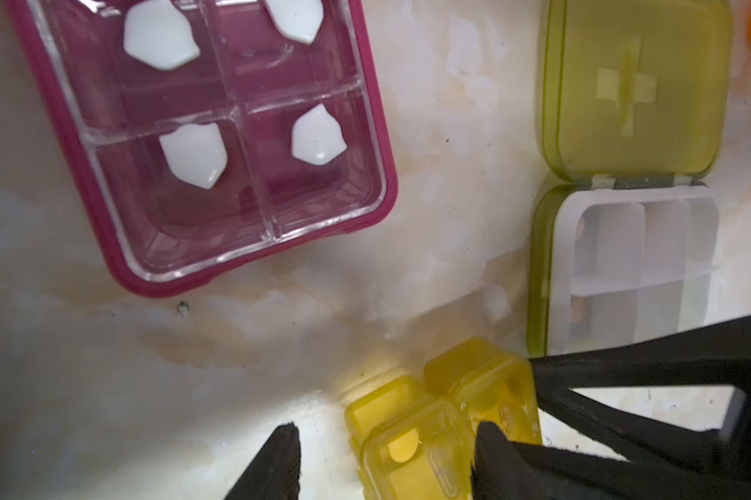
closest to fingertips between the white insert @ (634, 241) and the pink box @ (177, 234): The pink box.
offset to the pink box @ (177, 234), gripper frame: Left by 46 mm; up by 48 mm; forward by 17 mm.
